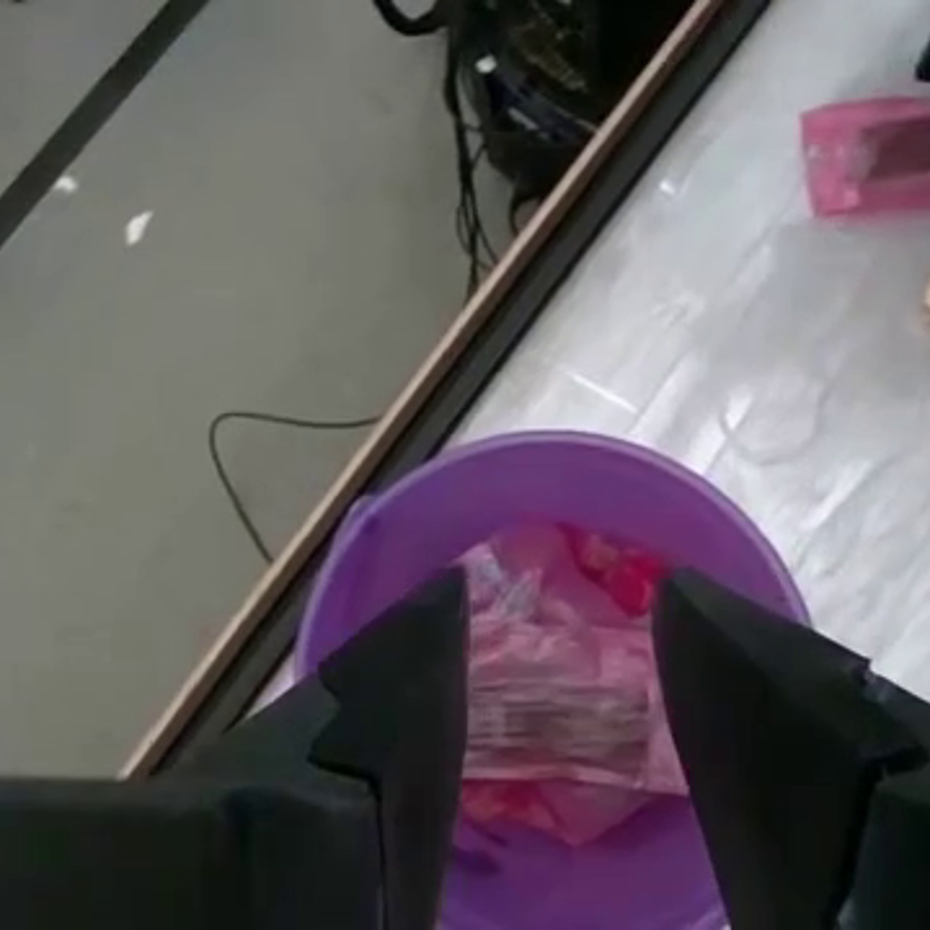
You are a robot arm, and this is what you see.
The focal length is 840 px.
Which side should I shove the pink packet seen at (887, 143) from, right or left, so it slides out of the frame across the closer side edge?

Left

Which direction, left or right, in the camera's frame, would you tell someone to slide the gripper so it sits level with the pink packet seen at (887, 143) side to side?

Right

